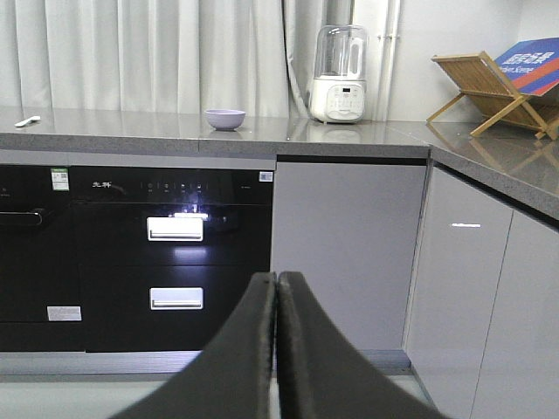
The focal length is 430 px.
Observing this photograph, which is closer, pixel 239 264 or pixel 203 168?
pixel 203 168

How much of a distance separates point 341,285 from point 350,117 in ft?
2.14

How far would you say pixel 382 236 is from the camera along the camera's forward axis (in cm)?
137.8

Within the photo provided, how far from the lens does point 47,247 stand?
1.31m

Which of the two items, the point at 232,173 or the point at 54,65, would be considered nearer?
the point at 232,173

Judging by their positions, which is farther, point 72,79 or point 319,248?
point 72,79

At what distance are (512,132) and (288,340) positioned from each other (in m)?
1.76

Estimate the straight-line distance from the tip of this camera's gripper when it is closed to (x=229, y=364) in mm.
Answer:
48

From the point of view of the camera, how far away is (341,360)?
76 mm

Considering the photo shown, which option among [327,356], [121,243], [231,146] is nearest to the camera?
[327,356]

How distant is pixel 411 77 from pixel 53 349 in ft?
5.55

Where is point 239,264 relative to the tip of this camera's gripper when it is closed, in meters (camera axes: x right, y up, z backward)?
(-0.123, -0.190, -1.260)

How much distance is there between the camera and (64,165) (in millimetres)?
1243

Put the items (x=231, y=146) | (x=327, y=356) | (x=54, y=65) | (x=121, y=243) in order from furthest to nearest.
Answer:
(x=54, y=65), (x=121, y=243), (x=231, y=146), (x=327, y=356)

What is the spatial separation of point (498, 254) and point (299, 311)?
3.233ft

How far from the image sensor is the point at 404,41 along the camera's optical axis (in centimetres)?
181.3

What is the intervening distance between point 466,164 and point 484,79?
59.5cm

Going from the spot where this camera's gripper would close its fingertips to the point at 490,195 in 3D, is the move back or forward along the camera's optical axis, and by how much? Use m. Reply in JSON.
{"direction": "forward", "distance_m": 0.883}

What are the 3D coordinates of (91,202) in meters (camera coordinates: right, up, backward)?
(-0.548, -0.021, -1.283)

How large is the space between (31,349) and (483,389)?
133.0 cm

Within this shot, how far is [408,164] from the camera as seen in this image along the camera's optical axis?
1.31 meters

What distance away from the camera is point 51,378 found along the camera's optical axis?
4.789 ft

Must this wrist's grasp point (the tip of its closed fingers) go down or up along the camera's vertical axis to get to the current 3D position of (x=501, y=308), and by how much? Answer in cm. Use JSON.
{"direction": "down", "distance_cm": 21.1}

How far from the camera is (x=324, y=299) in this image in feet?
4.72

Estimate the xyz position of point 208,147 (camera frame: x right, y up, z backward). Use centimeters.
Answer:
(-20.1, 13.6, -124.5)

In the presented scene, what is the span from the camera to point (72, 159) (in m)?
1.24

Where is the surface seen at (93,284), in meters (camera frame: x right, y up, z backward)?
(-0.575, -0.275, -1.362)
